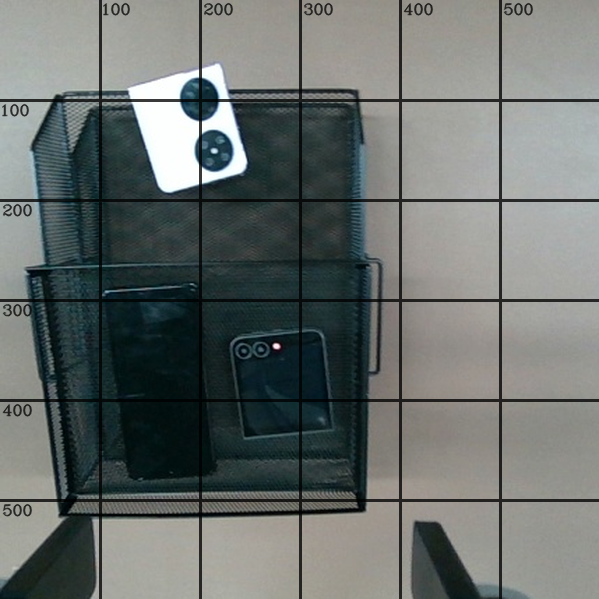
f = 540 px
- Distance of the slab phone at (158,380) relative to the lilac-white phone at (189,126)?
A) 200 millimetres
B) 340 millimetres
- A)
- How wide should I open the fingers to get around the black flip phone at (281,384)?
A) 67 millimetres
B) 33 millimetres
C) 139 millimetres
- A)
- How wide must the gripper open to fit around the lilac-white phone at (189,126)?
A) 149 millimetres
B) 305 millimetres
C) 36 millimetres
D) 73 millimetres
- D)
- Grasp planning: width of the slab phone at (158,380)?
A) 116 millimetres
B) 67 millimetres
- B)
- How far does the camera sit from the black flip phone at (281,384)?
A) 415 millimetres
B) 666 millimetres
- A)
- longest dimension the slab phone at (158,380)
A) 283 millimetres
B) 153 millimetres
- B)
